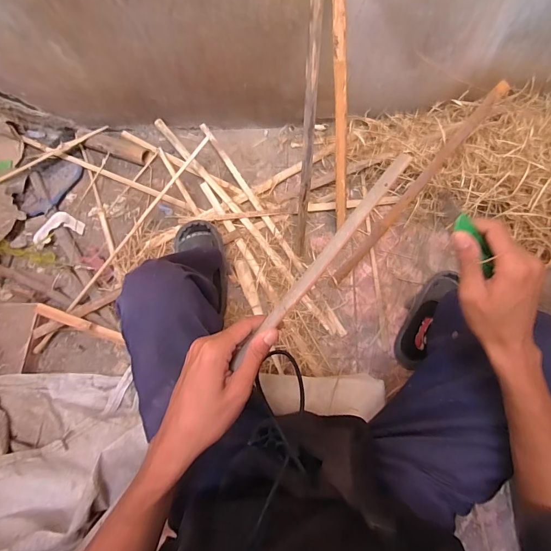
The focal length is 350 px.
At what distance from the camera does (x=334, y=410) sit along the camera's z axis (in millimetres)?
702

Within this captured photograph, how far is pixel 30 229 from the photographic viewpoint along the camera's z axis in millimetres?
1144

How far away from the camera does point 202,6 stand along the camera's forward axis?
29.82 inches

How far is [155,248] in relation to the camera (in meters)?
1.077

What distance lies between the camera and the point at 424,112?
1010 millimetres

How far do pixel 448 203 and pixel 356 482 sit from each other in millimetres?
755

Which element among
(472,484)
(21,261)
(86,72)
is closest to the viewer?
(472,484)

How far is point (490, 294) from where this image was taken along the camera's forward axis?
0.330 m

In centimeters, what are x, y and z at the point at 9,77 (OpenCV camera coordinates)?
(-72.5, -55.2, 100.0)

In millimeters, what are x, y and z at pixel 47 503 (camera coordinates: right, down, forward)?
(-485, 483, 885)

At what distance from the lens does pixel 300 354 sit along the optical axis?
960mm

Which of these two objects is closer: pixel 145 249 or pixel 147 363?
pixel 147 363

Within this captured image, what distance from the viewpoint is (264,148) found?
1.133 m

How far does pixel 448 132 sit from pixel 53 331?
48.90 inches

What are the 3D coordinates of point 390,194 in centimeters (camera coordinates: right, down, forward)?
(35.8, -25.3, 104.5)

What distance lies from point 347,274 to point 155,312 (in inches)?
24.84

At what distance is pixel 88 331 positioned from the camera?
99.8 cm

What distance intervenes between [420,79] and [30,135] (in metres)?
1.258

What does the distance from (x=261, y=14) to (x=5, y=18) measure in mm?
588

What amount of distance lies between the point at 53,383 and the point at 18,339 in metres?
0.151

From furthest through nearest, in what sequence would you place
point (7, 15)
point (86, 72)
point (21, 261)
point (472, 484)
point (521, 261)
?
point (21, 261) → point (86, 72) → point (7, 15) → point (472, 484) → point (521, 261)

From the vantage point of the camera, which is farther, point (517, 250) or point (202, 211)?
point (202, 211)

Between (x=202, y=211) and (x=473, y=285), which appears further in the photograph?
(x=202, y=211)
